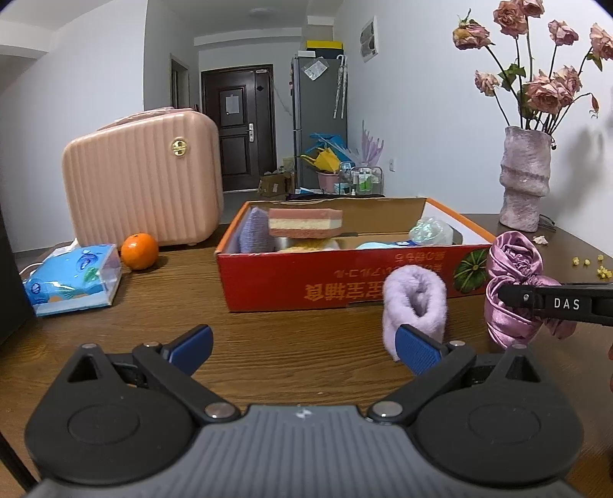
How much farther away does the spot at pixel x=120, y=79 sit than the spot at pixel x=157, y=175? Write numbers in words. one hundred forty-six centimetres
How far does the spot at pixel x=120, y=79 sit from the spot at pixel x=157, y=175? Write numbers in words. two hundred fifty-six centimetres
Distance from the spot at pixel x=145, y=375 to the spot at pixel x=463, y=148? Write numbers in words. one hundred thirty centimetres
Which would the camera see as farther away: the spot at pixel x=325, y=83 or the spot at pixel x=114, y=79? the spot at pixel x=325, y=83
Depth estimate for the spot at pixel x=463, y=148, please. Write numbers in words. one hundred three centimetres
From the camera's point of view, is the spot at pixel x=145, y=375 or the spot at pixel x=458, y=180 farther away? the spot at pixel x=458, y=180
What is the direct line distance between the spot at pixel x=458, y=180 and the spot at pixel x=325, y=83? Write numbers in words. two hundred eleven centimetres
